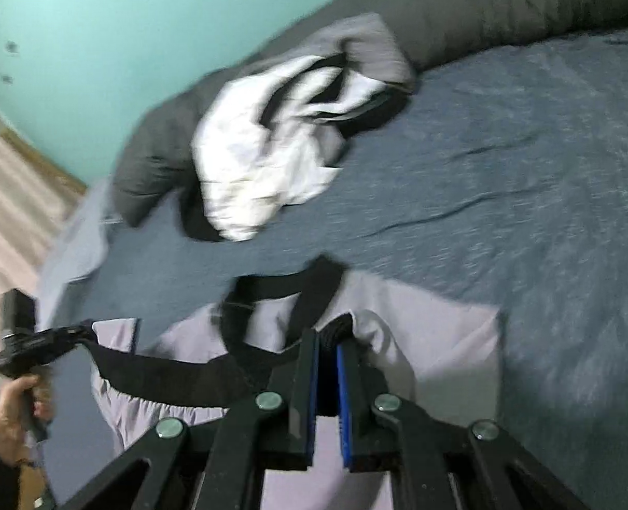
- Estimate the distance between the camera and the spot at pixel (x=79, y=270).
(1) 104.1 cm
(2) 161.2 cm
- 1
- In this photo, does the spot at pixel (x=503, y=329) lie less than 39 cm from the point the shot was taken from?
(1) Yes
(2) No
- 1
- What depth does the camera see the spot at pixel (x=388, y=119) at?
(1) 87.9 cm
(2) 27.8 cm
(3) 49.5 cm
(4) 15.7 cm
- 3
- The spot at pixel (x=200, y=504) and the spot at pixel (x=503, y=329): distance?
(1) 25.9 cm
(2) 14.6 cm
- 1
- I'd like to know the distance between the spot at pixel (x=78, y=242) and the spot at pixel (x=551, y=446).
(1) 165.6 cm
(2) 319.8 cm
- 1
